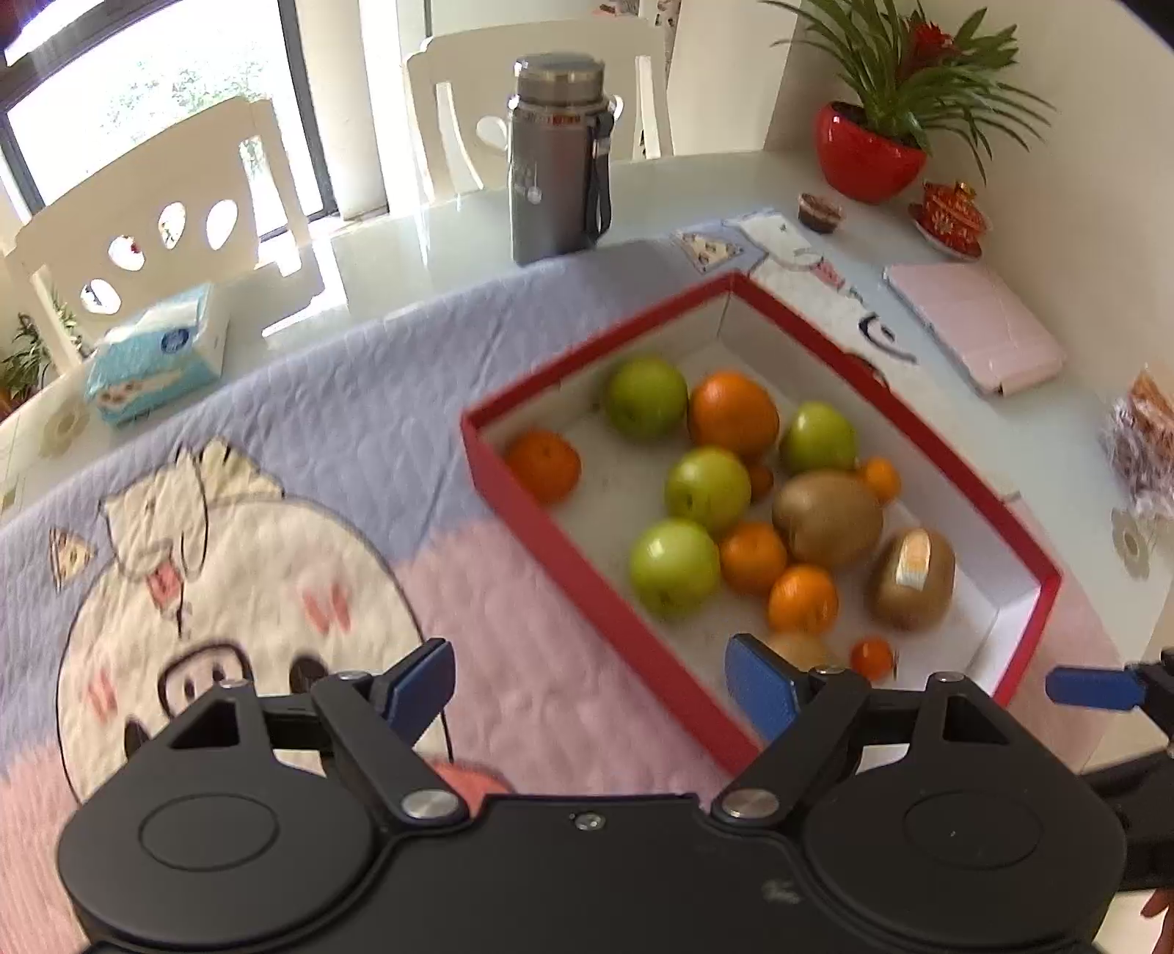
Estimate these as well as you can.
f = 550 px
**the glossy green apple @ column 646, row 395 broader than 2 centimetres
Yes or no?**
Yes

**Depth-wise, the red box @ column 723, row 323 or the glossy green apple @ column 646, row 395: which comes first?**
The glossy green apple

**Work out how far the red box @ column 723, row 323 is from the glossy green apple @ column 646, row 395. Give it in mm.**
118 millimetres

